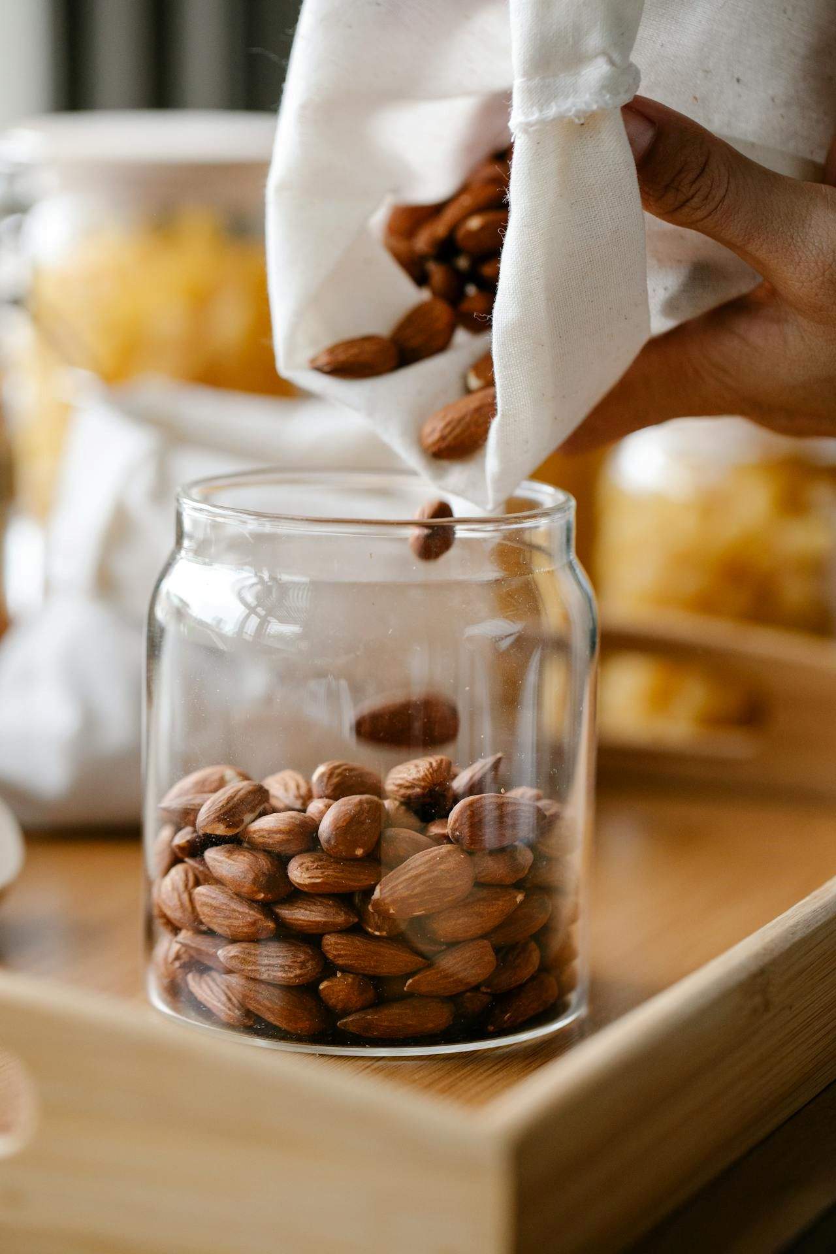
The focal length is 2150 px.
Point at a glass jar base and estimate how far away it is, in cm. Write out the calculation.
Position in the image: (392, 1049)
Endpoints: (152, 1003), (577, 1022)
Apparent size = sqrt((577 - 152)^2 + (1022 - 1003)^2) = 425 px
Actual size ≈ 8.8 cm
Distance = focal length * actual size / apparent size = 2150 * 8.8 / 425 = 44.5 cm
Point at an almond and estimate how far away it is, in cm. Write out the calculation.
Position in the image: (400, 1019)
Endpoints: (337, 1026), (451, 1013)
Apparent size = sqrt((451 - 337)^2 + (1026 - 1013)^2) = 115 px
Actual size ≈ 2.3 cm
Distance = focal length * actual size / apparent size = 2150 * 2.3 / 115 = 43.0 cm
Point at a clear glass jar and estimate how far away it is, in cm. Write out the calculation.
Position in the image: (366, 768)
Endpoints: (361, 477), (376, 1049)
Apparent size = sqrt((376 - 361)^2 + (1049 - 477)^2) = 572 px
Actual size ≈ 11.9 cm
Distance = focal length * actual size / apparent size = 2150 * 11.9 / 572 = 44.7 cm
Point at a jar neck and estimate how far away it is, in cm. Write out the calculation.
Position in the image: (361, 522)
Endpoints: (177, 518), (572, 530)
Apparent size = sqrt((572 - 177)^2 + (530 - 518)^2) = 395 px
Actual size ≈ 8.4 cm
Distance = focal length * actual size / apparent size = 2150 * 8.4 / 395 = 45.7 cm
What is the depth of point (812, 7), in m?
0.434
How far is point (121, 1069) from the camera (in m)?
0.358
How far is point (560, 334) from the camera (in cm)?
41.4
